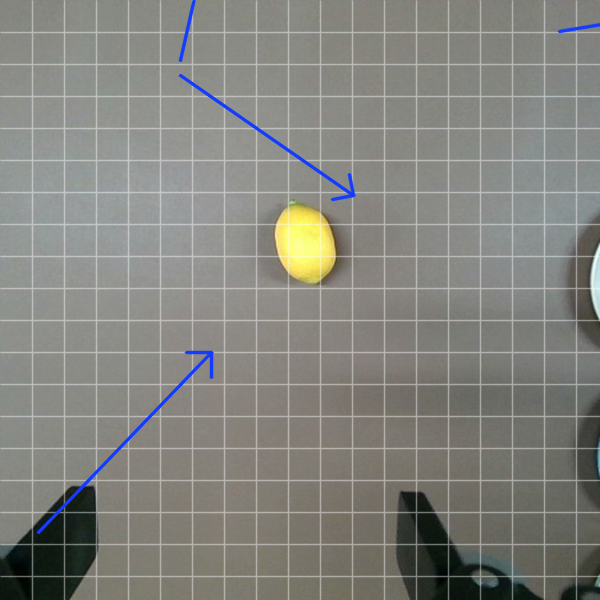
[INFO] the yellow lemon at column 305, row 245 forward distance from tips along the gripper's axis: 38 centimeters
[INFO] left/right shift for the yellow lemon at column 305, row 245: right 4 centimeters
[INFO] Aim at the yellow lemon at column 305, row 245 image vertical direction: up
